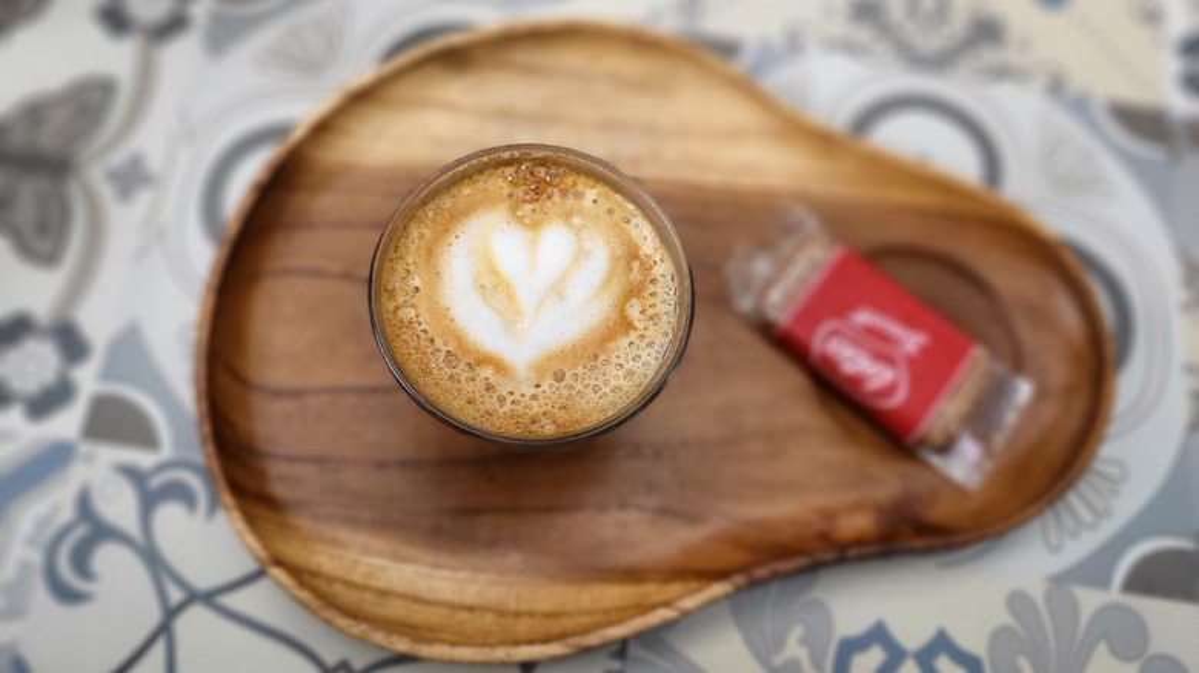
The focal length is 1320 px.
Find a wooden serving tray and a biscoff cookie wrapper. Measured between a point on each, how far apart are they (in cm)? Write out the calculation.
Wooden serving tray: pixel (677, 460), depth ≈ 33.4 cm
Biscoff cookie wrapper: pixel (881, 346), depth ≈ 33.6 cm
Gap in the image plane ≈ 6.0 cm
Depth gap = 33.6 - 33.4 = 0.2 cm
Total distance = √(gap in the image plane² + depth gap²) = √(6.0² + 0.2²) = 6.0 cm
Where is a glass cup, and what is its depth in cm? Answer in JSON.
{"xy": [575, 166], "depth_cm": 31.5}
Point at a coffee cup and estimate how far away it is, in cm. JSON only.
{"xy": [529, 295], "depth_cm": 30.8}
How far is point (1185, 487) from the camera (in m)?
0.371
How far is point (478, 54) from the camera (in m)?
0.347
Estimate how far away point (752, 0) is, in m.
0.397
